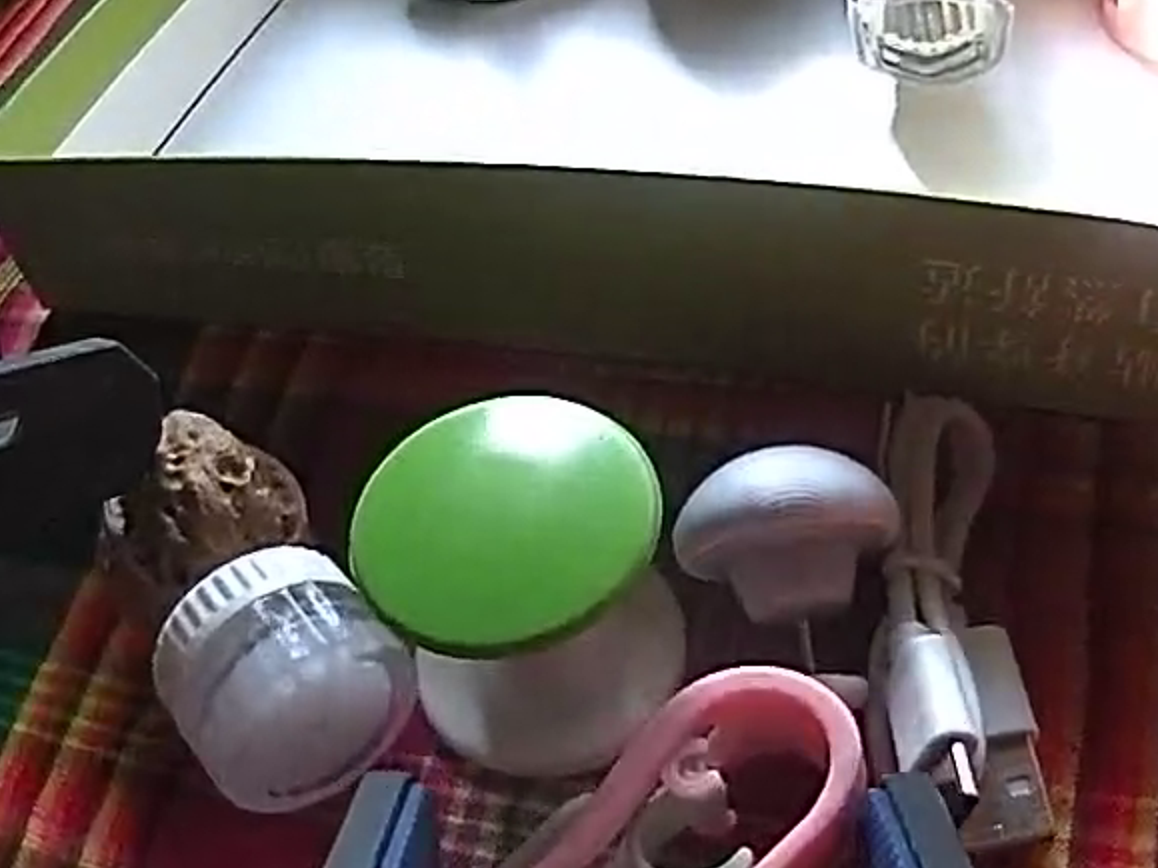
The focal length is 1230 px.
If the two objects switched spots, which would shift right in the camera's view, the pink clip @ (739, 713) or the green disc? the green disc
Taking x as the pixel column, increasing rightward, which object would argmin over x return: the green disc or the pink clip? the green disc
